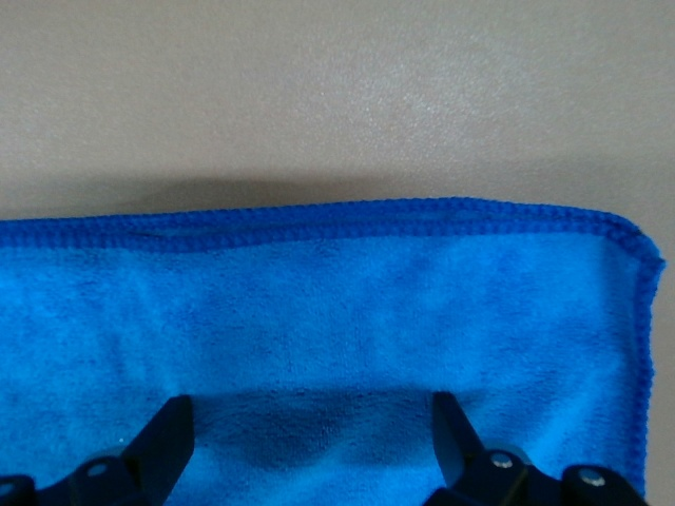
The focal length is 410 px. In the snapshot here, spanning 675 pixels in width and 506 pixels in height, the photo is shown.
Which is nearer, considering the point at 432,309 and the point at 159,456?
the point at 159,456

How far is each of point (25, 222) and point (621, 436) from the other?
22.5 cm

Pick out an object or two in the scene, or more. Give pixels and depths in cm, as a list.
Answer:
- stitched hem (317, 218): 13.6 cm
- towel (317, 328): 14.3 cm

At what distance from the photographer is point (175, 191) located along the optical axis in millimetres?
135

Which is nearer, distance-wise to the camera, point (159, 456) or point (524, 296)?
point (159, 456)

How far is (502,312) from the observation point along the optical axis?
0.143 meters

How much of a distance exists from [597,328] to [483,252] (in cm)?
5.0

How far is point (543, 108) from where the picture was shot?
0.129 meters

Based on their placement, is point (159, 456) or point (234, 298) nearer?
point (159, 456)

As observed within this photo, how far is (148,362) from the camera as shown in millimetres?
146

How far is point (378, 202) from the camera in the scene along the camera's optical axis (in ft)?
0.443

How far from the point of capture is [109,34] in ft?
0.407

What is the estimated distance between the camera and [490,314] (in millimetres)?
143

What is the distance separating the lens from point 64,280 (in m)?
0.140

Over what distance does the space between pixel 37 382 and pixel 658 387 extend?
9.08 inches

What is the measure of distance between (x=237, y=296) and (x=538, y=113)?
116 mm

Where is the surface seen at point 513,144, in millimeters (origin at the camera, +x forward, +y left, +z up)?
(132, -56, 36)

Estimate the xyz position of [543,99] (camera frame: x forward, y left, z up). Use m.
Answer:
(0.129, -0.065, 0.049)
